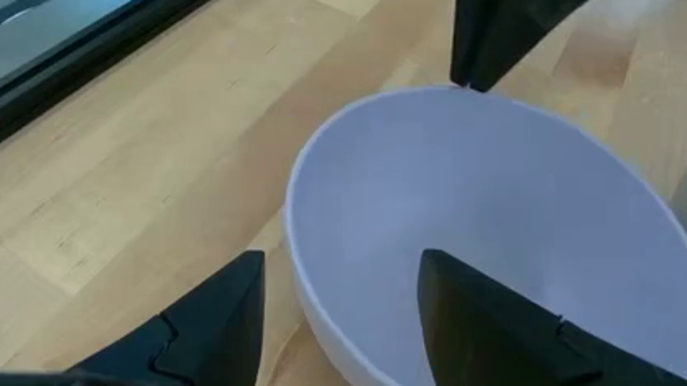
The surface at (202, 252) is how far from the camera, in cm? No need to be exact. 25 centimeters
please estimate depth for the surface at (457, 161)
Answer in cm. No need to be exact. 28 centimeters
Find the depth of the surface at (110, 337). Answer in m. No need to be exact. 0.22 meters
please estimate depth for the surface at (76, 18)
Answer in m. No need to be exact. 1.72 meters
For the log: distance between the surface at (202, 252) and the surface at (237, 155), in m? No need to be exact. 0.07 meters
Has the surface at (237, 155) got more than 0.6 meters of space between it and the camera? no
